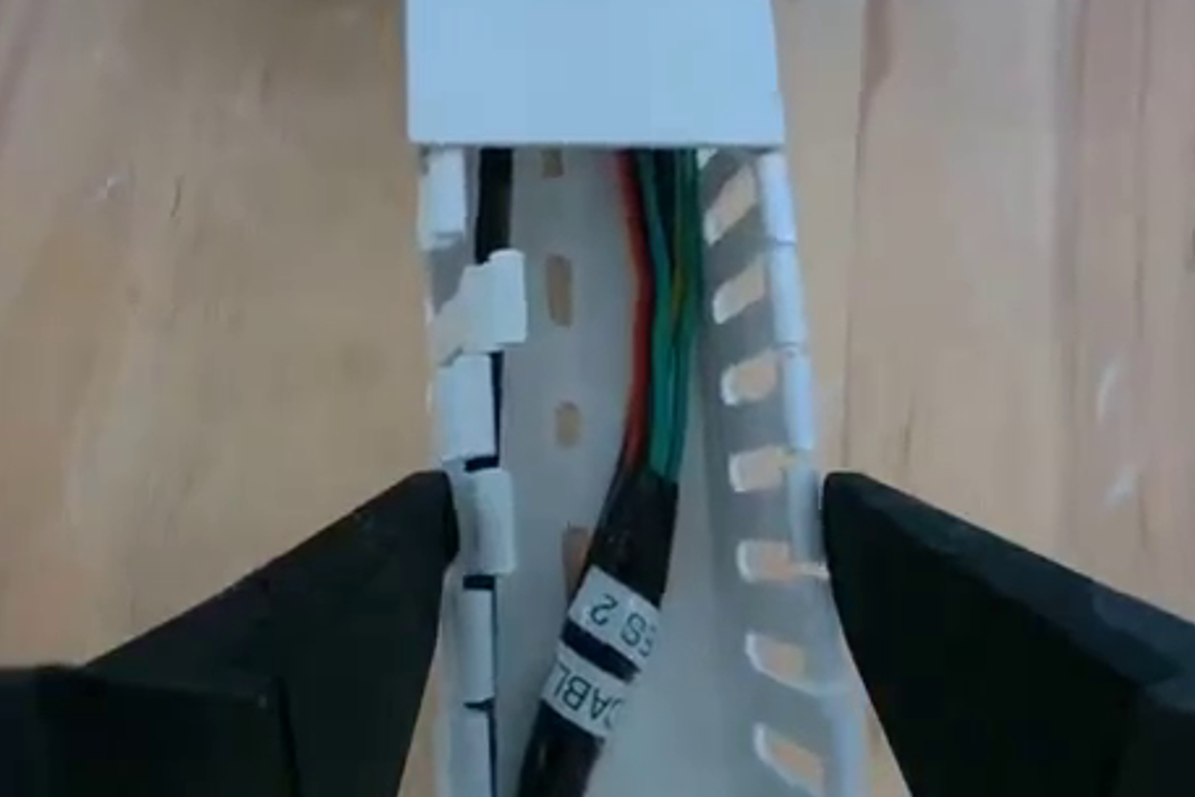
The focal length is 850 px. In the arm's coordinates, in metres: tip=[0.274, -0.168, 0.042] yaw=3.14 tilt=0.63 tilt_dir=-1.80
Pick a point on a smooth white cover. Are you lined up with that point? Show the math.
Smooth white cover: pixel (597, 9)
Going straight down, the gripper lands at: (597, 516)
Offset right in the image ≈ -0.004 m
Offset up in the image ≈ 0.061 m
Image right, in the arm's axes = (cos(yaw), sin(yaw)) = (cos(3.14), sin(3.14)) = (-1.000, 0.002)
Image up, in the arm's axes = (-sin(yaw), cos(yaw)) = (-0.002, -1.000)
Move = offset right × image right + offset up × image up = -0.004 × (-1.000, 0.002) + 0.061 × (-0.002, -1.000) = (0.004, -0.061) m
Target = tip + move = (0.274, -0.168) + (0.004, -0.061) = (0.278, -0.229) m
Length of the move = √(0.004² + (-0.061)²) = 0.061 m
Lined up (within 0.02 m)? 0.061 ≥ 0.02, so no
